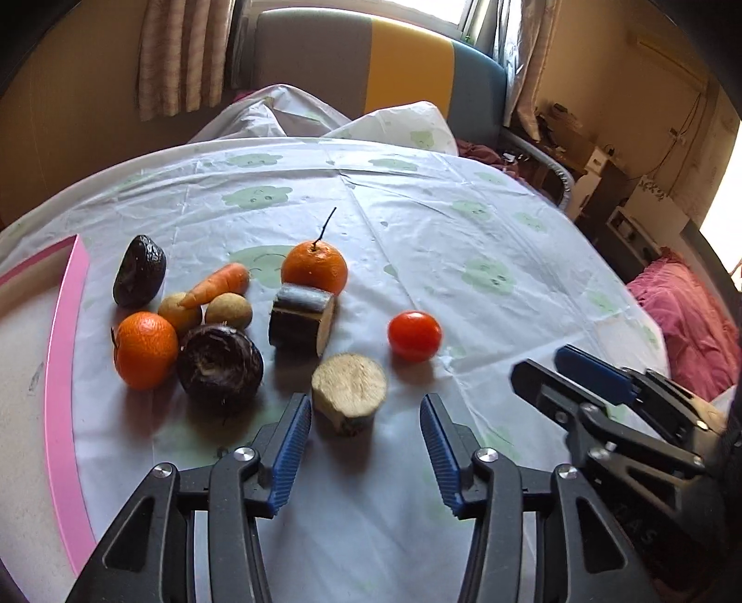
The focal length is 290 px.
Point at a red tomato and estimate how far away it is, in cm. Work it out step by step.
Position in the image: (414, 335)
Edges: (387, 337), (442, 337)
Size in the image = 442 - 387 = 55 px
Actual size: about 3.1 cm
Depth = focal length * actual size / size in the image = 290 * 3.1 / 55 = 16.3 cm
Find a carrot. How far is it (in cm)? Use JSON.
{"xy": [218, 283], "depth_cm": 14.6}
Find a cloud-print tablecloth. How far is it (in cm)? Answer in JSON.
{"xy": [418, 232], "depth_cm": 24.8}
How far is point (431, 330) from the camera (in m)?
0.152
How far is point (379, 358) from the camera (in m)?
0.161
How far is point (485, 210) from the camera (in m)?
0.315
